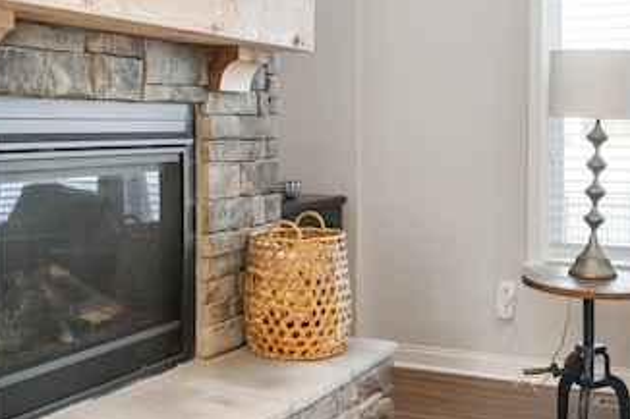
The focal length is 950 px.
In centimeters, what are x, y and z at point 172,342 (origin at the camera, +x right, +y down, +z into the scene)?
(-44, 41, 294)

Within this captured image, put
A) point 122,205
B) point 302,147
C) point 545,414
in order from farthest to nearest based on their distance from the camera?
point 302,147
point 545,414
point 122,205

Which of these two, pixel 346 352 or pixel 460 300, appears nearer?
pixel 346 352

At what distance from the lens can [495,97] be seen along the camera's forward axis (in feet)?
13.6

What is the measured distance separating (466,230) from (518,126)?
0.52 m

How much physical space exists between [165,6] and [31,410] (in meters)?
1.05

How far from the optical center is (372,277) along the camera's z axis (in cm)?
447

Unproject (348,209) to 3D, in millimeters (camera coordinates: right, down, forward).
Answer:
(155, -3, 4440)

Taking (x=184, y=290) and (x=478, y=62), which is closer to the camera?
(x=184, y=290)

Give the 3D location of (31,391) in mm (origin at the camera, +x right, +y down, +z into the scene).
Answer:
(-702, 449, 2352)

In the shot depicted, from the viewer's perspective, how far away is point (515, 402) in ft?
12.7

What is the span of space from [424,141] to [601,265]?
1098 millimetres

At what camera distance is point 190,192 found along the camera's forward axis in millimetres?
2975

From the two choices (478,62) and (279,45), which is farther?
(478,62)

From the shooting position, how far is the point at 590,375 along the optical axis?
11.2ft

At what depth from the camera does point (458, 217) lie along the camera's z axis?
427 centimetres

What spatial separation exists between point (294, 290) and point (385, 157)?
1.55 meters

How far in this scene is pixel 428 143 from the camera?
4.30 metres

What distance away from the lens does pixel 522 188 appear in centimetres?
413

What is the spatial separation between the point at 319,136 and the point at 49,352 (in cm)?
226

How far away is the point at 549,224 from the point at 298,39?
5.26 feet

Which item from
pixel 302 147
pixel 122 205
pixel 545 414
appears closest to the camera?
pixel 122 205

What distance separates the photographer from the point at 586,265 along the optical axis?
3.48 metres
